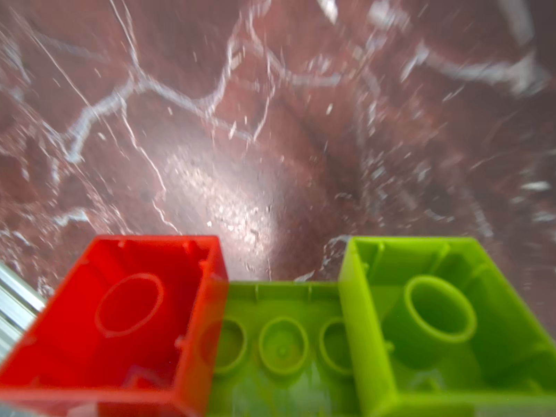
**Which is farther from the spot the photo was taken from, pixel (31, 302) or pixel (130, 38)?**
Pixel (31, 302).

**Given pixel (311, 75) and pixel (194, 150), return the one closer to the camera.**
Pixel (311, 75).

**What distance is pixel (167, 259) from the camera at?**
~62 mm.

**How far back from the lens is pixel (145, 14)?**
~135 mm.

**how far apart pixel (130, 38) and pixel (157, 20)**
~20 mm.

